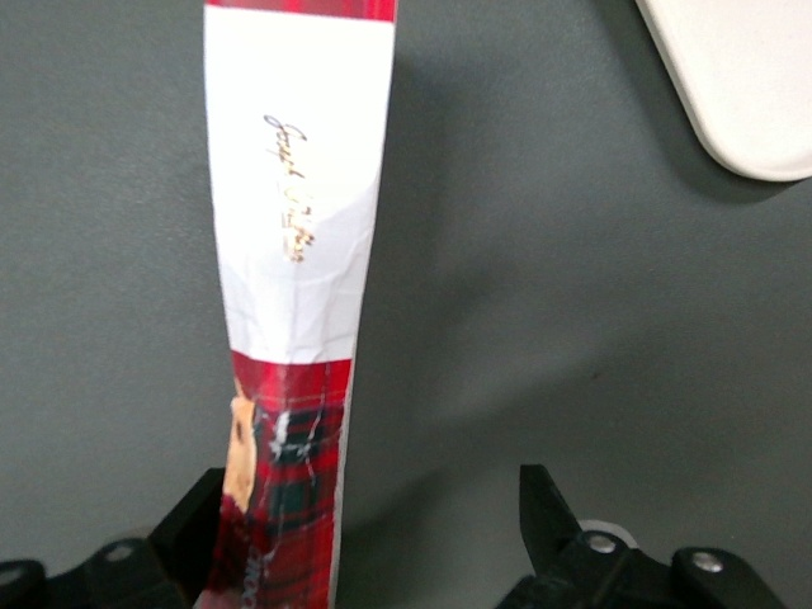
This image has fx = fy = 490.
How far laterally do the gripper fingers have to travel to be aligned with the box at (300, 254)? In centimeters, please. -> 1.1 cm left.
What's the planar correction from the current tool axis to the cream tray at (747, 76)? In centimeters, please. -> 13.6 cm right, 13.4 cm up.
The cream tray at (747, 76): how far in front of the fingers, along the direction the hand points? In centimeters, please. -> Around 3.8 cm.
